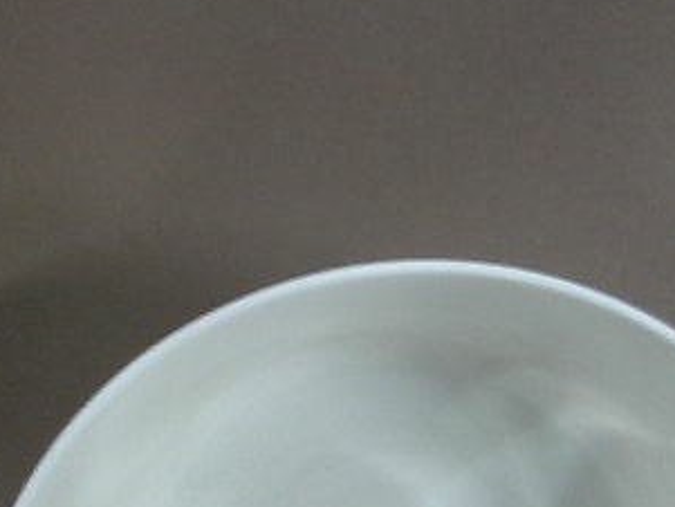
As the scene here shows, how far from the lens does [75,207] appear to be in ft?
0.594

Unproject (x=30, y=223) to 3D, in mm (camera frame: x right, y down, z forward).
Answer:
(-54, -5, 180)

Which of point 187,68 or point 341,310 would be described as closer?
point 341,310

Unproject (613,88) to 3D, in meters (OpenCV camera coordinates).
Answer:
(0.048, -0.029, 0.186)

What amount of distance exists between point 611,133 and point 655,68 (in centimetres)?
1.4

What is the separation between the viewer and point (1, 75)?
0.181 m

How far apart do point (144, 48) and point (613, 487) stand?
0.110 m

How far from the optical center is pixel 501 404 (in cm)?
17.7

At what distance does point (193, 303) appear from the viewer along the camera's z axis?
0.595 feet

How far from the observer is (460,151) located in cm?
18.4

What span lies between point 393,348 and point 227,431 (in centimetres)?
3.1

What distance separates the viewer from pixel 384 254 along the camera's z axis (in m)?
0.183

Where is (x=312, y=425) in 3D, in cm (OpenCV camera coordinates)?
(-0.4, 2.9, 17.7)

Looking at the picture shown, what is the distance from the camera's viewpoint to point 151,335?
181 millimetres

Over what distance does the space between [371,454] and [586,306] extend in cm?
5.2

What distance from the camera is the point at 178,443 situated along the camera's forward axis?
0.553 ft

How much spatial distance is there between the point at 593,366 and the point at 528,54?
0.058 meters

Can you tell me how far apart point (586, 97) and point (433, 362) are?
5.4cm

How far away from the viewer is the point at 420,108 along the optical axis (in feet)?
0.605

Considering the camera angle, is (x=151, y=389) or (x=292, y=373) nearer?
(x=151, y=389)
